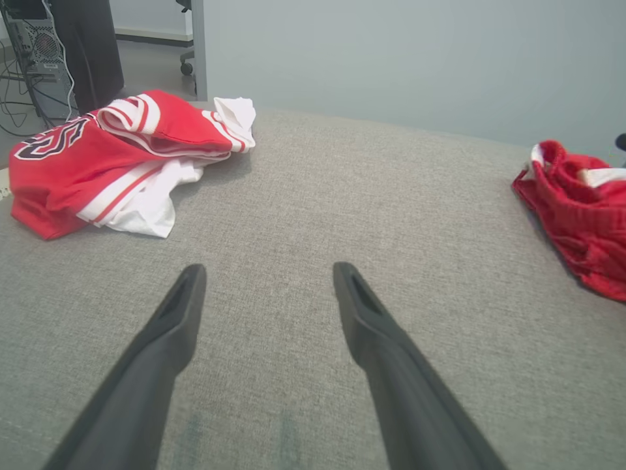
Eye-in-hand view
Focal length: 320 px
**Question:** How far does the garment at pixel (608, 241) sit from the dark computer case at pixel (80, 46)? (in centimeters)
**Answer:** Looks like 142.1 centimeters.

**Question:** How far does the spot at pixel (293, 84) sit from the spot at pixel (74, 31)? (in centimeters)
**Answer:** Looks like 85.0 centimeters.

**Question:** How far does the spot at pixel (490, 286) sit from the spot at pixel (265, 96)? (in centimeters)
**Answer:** Looks like 67.3 centimeters.

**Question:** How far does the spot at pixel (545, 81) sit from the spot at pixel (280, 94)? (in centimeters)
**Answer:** Looks like 53.2 centimeters.

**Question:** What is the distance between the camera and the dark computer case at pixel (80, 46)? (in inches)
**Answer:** About 39.8 inches from the camera.

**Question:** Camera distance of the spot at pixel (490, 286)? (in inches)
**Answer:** Around 8.8 inches.

